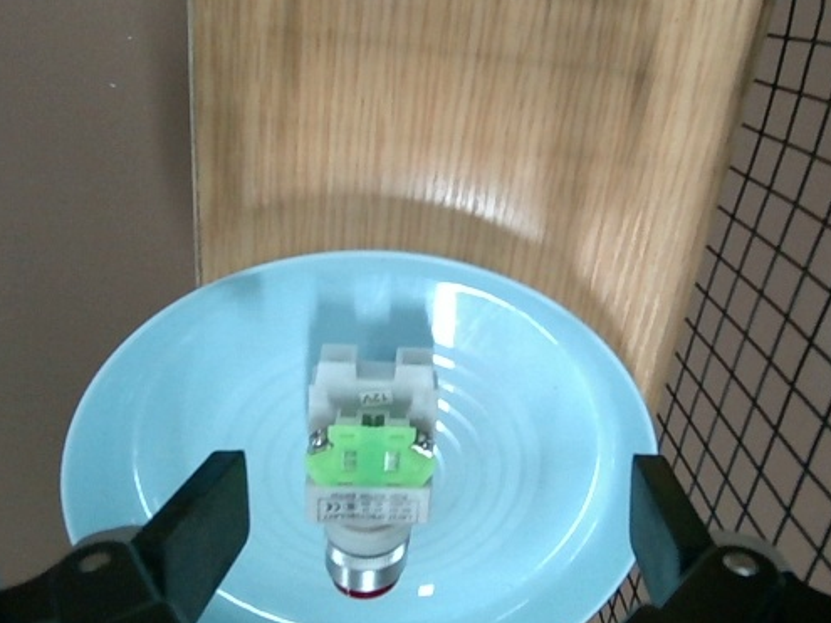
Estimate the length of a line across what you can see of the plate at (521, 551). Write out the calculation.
Actual size ≈ 17.5 cm
Edge pixels: (66, 445), (653, 445)
Apparent size = 653 - 66 = 587 px
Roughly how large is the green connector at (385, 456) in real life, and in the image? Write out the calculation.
Actual size ≈ 3.5 cm
Edge pixels: (308, 455), (432, 457)
Apparent size = √((432 - 308)² + (457 - 455)²) = 124 px
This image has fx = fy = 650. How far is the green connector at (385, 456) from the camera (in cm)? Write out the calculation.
Depth = focal length × actual size / apparent size = 650 × 3.5 / 124 = 18.3 cm
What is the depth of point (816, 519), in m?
0.472
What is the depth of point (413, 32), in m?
0.172
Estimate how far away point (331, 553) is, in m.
0.203
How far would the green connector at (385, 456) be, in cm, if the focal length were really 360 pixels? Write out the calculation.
Depth = focal length × actual size / apparent size = 360 × 3.5 / 124 = 10.2 cm
